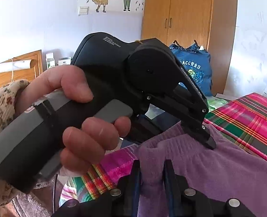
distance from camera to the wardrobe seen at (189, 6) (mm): 901
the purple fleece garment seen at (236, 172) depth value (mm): 123
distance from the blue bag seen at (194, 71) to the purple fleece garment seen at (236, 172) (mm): 632
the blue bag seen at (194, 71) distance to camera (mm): 667
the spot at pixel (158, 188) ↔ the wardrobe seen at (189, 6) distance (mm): 1272
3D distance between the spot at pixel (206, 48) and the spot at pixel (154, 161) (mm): 1080
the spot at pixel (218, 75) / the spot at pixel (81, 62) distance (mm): 1391
